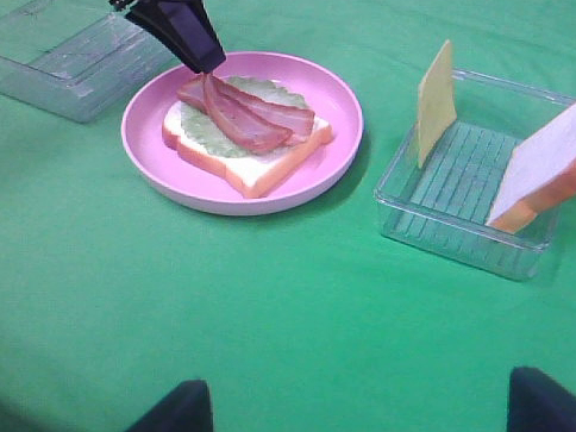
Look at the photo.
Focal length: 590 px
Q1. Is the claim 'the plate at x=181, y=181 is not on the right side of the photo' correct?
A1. yes

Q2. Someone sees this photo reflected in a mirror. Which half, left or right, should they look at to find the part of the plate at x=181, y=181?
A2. right

